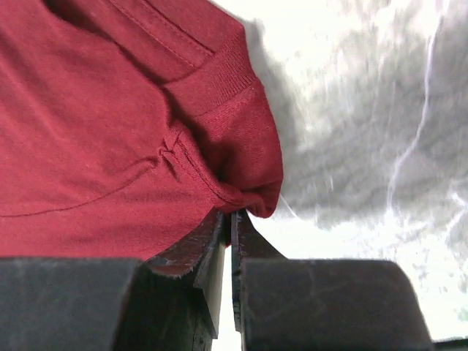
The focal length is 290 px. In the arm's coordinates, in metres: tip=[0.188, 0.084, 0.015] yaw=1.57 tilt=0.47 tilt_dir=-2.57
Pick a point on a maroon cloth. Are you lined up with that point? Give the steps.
Maroon cloth: pixel (137, 126)
Spot straight below the gripper: (231, 206)
Gap right in the image ≈ -0.046 m
Gap up in the image ≈ 0.041 m
Image right, in the arm's axes = (cos(yaw), sin(yaw)) = (cos(1.57), sin(1.57)) = (0.001, 1.000)
Image up, in the arm's axes = (-sin(yaw), cos(yaw)) = (-1.000, 0.001)
Move = gap right · image right + gap up · image up = -0.046 · (0.001, 1.000) + 0.041 · (-1.000, 0.001) = (-0.041, -0.046) m
Target = tip + move = (0.188, 0.084) + (-0.041, -0.046) = (0.147, 0.038) m
Distance to move = √((-0.041)² + (-0.046)²) = 0.062 m
Lined up (within 0.02 m)? 0.062 ≥ 0.02, so no
